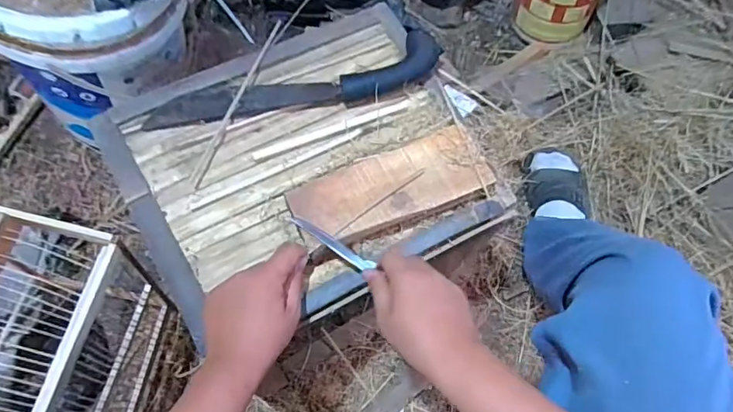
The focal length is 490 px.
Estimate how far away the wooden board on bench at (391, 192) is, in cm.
56.1
